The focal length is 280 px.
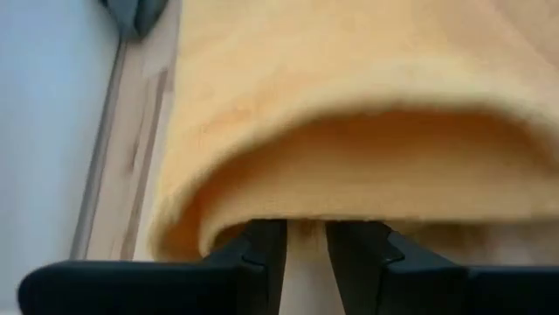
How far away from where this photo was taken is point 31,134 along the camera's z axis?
18.1 centimetres

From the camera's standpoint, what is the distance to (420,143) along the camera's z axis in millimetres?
84

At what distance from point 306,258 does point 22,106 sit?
0.669 feet

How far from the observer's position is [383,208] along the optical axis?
0.082 metres

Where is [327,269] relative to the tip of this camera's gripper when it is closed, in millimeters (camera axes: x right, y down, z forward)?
(9, 27, 10)

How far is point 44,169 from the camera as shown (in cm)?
18.0

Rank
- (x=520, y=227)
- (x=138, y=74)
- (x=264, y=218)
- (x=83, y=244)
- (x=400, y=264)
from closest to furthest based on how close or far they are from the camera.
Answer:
1. (x=400, y=264)
2. (x=264, y=218)
3. (x=520, y=227)
4. (x=83, y=244)
5. (x=138, y=74)

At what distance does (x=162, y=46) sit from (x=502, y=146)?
10.47 inches

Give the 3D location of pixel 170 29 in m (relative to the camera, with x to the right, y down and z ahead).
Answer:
(-0.105, -0.123, 0.265)

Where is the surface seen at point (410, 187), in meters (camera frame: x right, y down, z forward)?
(0.038, 0.008, 0.084)

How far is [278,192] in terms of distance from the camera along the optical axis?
0.083 meters

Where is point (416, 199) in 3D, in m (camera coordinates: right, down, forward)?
(0.040, 0.012, 0.083)

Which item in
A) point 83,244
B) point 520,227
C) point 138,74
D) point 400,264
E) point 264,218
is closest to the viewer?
point 400,264

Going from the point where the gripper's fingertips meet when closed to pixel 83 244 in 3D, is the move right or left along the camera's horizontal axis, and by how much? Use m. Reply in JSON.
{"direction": "left", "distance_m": 0.142}

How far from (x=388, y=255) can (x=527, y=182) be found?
0.059 metres

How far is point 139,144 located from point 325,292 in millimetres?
168

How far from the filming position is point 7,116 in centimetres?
17.2

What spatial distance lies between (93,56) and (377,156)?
10.91 inches

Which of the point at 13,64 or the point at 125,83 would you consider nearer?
the point at 13,64

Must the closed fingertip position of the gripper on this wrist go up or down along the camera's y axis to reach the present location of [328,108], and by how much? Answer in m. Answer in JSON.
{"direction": "up", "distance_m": 0.034}

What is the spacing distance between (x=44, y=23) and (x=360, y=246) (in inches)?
11.26

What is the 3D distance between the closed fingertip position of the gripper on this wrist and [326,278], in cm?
3.3

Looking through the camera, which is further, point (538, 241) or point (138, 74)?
point (138, 74)

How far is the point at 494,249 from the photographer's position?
0.107m

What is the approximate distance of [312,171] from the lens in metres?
0.084

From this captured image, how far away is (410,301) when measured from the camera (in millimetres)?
50

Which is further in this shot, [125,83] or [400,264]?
[125,83]
